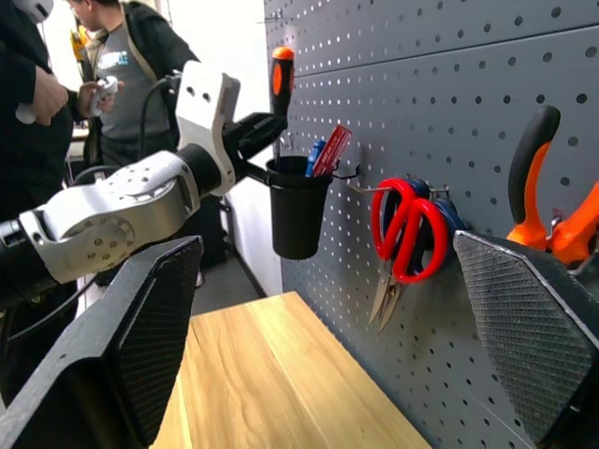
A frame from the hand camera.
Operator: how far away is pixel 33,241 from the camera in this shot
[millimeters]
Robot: About 258 millimeters
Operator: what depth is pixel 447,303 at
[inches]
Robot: About 13.6 inches
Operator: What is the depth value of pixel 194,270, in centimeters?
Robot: About 9.7 centimeters
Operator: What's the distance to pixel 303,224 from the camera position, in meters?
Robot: About 0.453 meters
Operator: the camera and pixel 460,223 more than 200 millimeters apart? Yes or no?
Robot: Yes
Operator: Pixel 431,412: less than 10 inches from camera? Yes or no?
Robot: No
